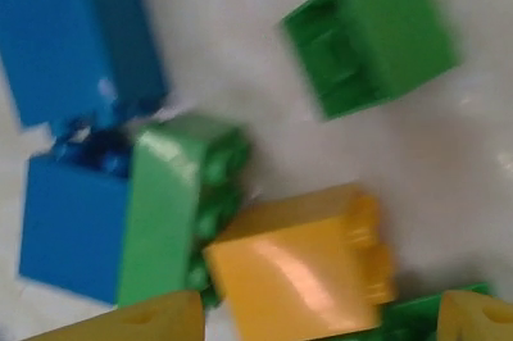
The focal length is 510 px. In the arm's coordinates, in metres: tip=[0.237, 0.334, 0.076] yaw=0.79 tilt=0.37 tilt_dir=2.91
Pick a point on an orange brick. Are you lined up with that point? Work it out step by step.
Orange brick: at (299, 264)
Going straight down, the gripper lands at: (348, 246)
Error right in the picture ≈ -0.012 m
Error up in the picture ≈ -0.006 m
Picture right, in the arm's axes = (cos(yaw), sin(yaw)) = (cos(0.79), sin(0.79)) = (0.704, 0.710)
Picture up, in the arm's axes = (-sin(yaw), cos(yaw)) = (-0.710, 0.704)
Move = error right · picture right + error up · picture up = -0.012 · (0.704, 0.710) + (-0.006) · (-0.710, 0.704) = (-0.004, -0.013) m
New position = tip + move = (0.237, 0.334) + (-0.004, -0.013) = (0.233, 0.321) m
Length of the move = √((-0.004)² + (-0.013)²) = 0.014 m
Lined up (within 0.02 m)? 0.014 < 0.02, so yes
